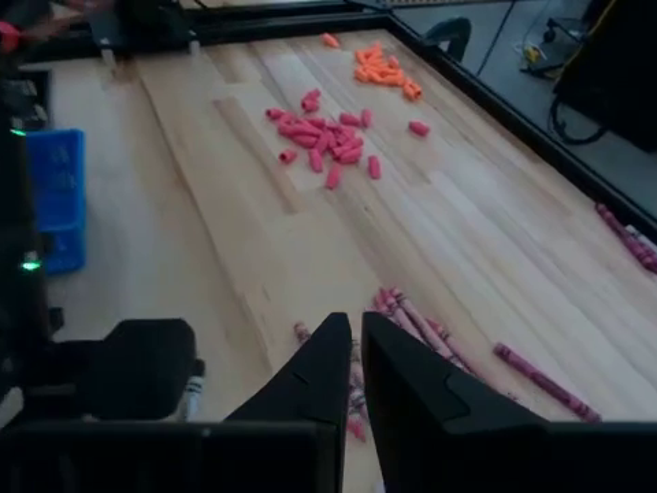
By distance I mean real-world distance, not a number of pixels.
pixel [430, 262] to pixel [564, 300] dist: 116mm
camera range gap pixel [613, 103] over pixel [92, 304]: 1824mm
pixel [564, 300] depth from viewpoint: 378mm
pixel [285, 325] z-depth: 324mm
